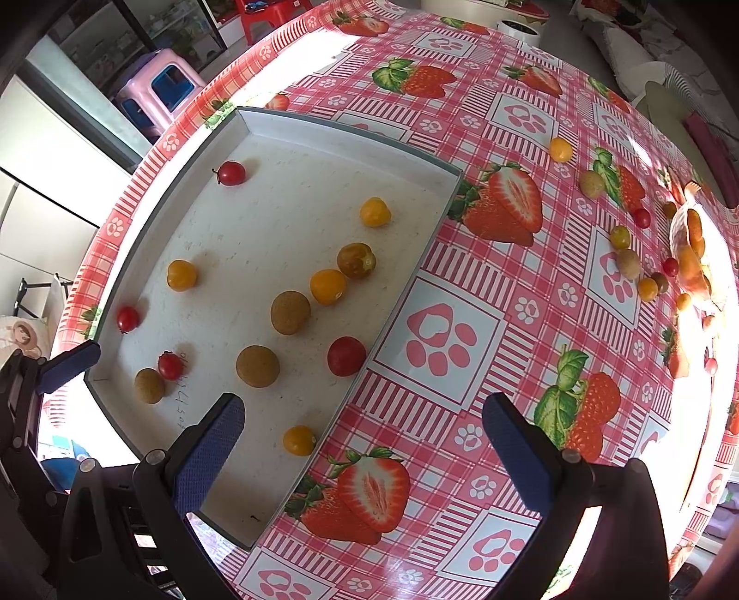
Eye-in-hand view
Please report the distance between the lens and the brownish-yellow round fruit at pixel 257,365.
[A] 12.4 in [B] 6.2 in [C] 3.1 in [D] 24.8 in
B
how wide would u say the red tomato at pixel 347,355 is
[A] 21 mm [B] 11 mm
A
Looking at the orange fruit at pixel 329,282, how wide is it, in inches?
0.9 in.
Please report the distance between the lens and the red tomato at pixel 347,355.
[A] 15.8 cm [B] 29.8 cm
A
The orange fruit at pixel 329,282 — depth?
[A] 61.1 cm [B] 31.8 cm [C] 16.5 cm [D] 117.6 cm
C
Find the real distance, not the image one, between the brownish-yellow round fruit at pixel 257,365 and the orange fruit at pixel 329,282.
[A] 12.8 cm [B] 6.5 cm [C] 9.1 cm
B
